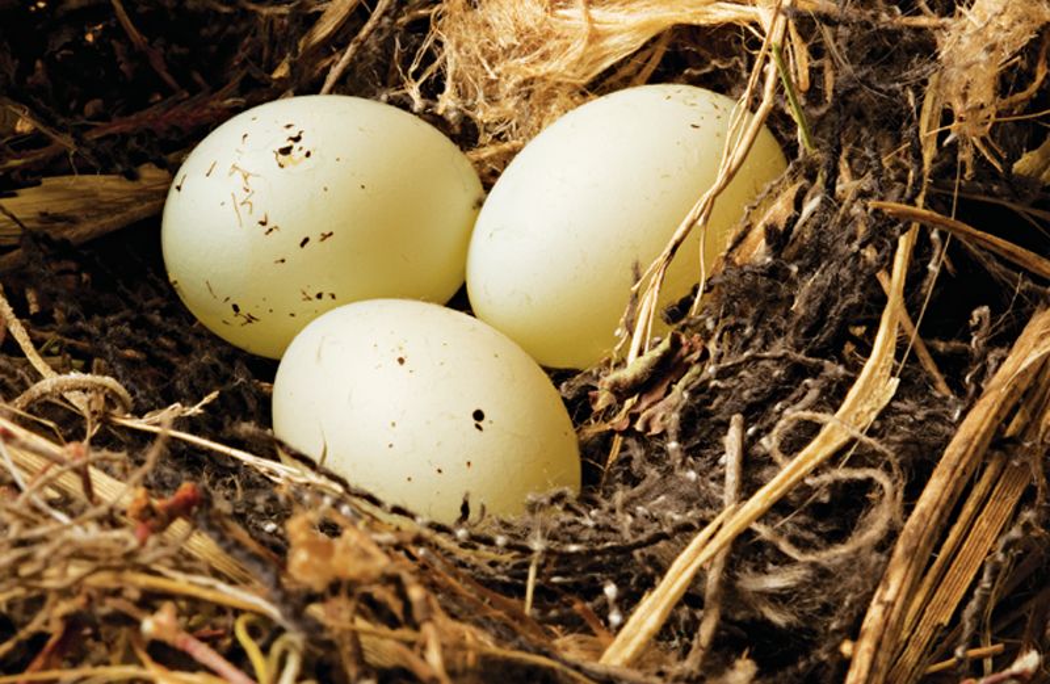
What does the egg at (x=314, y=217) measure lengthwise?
22 millimetres
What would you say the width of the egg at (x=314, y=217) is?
14 millimetres
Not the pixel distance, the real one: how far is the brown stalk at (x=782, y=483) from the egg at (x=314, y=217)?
38 millimetres
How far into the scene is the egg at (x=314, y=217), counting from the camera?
117 millimetres
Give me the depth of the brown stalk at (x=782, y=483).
97 millimetres
